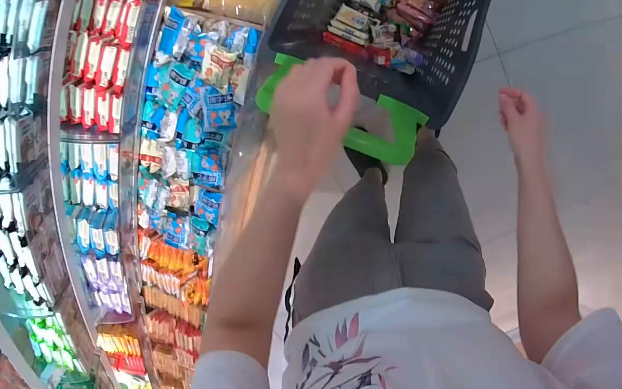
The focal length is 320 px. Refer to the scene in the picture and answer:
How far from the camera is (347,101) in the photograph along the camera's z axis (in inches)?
12.07

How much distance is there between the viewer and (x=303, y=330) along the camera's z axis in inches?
15.91

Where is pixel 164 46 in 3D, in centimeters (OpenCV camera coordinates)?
(-35.8, -33.8, 63.5)

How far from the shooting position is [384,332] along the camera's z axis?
29.6 centimetres

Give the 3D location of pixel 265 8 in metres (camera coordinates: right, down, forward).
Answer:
(-0.122, -0.429, 0.651)

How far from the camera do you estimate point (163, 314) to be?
3.601 feet

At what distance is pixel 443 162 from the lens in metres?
0.715

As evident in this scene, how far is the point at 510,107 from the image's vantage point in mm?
388

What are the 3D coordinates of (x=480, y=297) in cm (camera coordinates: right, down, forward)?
(25.6, 16.3, 42.4)

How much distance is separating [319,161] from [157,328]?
117.7 cm

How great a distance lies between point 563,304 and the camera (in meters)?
0.274

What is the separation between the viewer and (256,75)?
0.693 m

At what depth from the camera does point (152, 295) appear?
3.625ft
